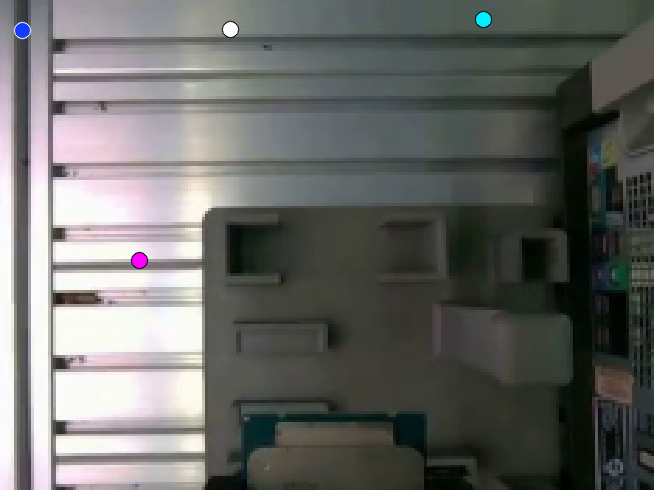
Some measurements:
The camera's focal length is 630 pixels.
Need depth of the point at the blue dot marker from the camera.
386 mm
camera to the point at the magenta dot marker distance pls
382 mm
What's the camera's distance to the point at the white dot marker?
393 mm
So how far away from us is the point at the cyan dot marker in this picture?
403 mm
